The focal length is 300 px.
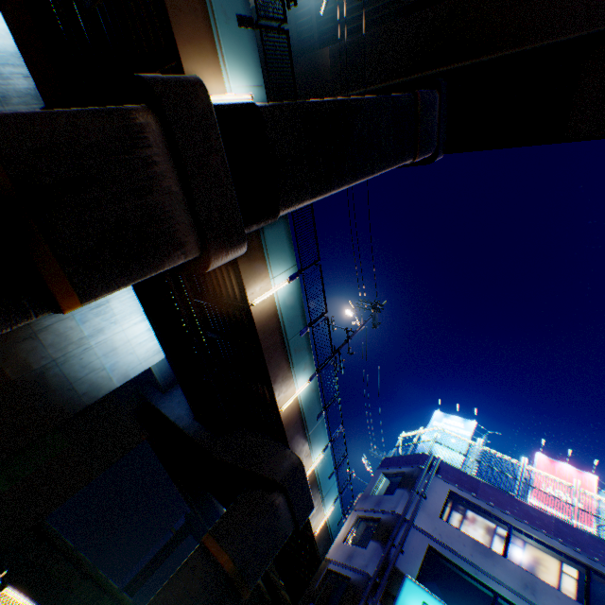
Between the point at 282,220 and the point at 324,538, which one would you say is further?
the point at 324,538

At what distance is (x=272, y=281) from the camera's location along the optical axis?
10.7 metres

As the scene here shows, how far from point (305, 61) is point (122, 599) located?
3878 cm

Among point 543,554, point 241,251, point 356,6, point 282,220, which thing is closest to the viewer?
point 241,251

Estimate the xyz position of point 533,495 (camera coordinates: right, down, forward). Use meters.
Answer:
(11.60, 9.70, 15.18)

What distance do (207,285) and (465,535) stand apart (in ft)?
53.3

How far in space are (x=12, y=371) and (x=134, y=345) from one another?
15.7 feet

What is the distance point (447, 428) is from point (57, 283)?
888 inches

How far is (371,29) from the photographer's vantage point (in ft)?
60.0

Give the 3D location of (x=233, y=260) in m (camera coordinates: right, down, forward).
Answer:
(-2.15, -1.32, 9.50)

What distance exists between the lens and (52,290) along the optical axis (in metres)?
5.43

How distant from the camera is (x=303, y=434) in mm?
14430

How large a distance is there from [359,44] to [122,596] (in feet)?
128

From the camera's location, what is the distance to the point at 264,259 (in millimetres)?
10227

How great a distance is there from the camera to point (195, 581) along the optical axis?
413 inches

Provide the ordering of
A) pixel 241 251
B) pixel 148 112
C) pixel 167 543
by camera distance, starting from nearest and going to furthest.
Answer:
pixel 148 112, pixel 241 251, pixel 167 543

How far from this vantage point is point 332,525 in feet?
62.8

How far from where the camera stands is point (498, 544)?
46.2 feet

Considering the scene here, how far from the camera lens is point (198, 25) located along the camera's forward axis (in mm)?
7129

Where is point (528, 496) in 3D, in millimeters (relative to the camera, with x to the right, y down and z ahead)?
(11361, 9748, 15180)

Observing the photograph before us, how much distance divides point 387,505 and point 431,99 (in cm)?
2181

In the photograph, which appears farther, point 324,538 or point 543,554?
point 324,538

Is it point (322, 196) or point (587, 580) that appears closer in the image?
point (322, 196)
